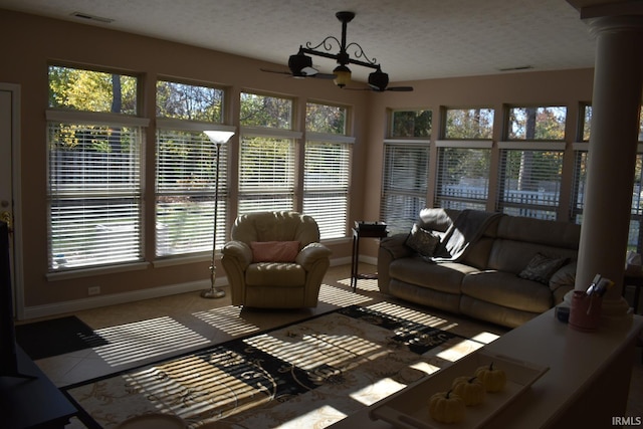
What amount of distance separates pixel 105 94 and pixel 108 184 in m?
0.90

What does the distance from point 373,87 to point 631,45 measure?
1.99 metres

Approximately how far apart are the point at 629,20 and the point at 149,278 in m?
4.94

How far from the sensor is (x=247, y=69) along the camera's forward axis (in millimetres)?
6297

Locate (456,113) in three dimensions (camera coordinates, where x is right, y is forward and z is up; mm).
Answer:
(1854, 7168, 1392)

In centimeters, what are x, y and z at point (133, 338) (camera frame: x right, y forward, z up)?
(-164, 456, -108)

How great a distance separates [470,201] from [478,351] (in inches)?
202

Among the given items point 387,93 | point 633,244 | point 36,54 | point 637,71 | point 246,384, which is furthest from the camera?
point 387,93

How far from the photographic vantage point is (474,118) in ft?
22.8

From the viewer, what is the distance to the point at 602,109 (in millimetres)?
2852

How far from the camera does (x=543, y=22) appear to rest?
4.13 meters

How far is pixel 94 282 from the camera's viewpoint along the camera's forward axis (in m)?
5.33

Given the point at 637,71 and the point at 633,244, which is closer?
the point at 637,71

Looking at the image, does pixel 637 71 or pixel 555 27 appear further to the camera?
pixel 555 27

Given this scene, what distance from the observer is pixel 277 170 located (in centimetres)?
689

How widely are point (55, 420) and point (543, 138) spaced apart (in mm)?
6040

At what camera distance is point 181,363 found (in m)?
4.08

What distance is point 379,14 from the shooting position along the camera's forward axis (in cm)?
412

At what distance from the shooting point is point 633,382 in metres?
4.09

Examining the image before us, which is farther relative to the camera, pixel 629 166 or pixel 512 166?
pixel 512 166

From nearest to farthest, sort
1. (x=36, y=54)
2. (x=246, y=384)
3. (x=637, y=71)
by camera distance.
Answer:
(x=637, y=71) → (x=246, y=384) → (x=36, y=54)

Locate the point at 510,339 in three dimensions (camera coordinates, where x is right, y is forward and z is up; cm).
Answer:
(85, 236, -56)

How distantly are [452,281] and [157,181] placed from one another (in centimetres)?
335
